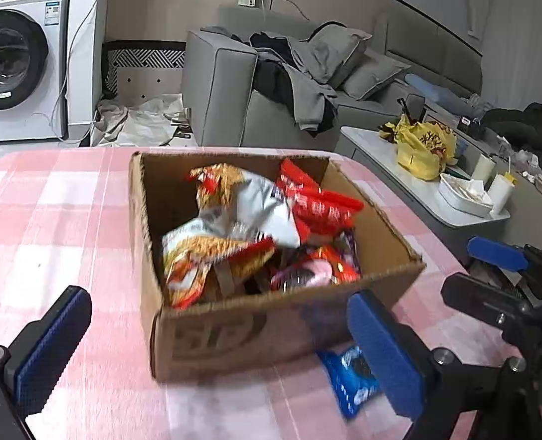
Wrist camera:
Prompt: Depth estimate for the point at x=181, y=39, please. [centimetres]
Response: 214.6 cm

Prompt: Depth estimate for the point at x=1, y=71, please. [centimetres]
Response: 117.5 cm

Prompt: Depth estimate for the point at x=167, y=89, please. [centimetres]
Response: 227.1 cm

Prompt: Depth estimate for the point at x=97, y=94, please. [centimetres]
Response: 180.0 cm

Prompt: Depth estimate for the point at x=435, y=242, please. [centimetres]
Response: 55.3 cm

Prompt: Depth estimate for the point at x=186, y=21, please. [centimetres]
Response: 207.1 cm

